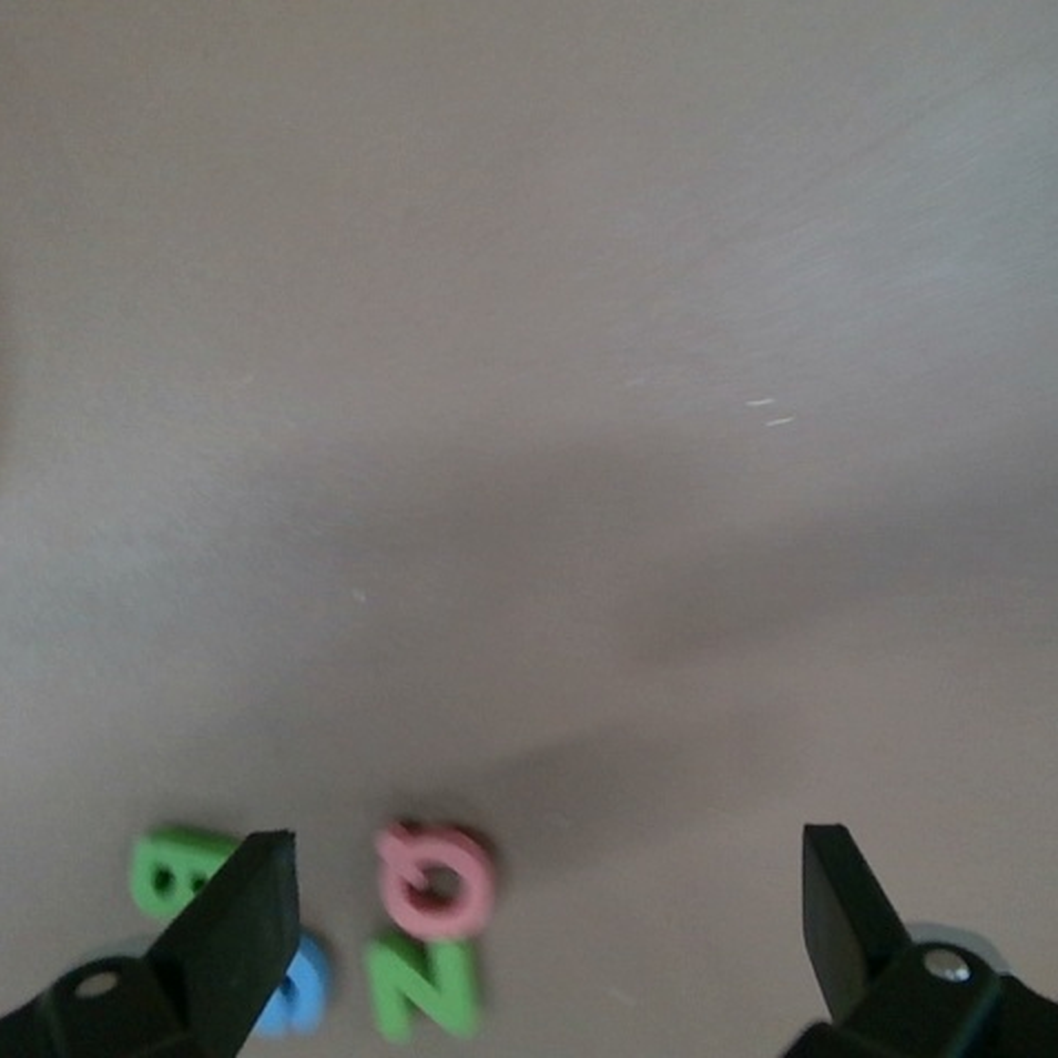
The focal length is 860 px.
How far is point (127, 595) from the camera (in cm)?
25.3
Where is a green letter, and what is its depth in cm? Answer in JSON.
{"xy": [431, 979], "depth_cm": 26.0}
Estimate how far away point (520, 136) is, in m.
0.229
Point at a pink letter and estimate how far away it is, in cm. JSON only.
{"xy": [411, 852], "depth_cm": 25.5}
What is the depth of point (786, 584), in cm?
24.4
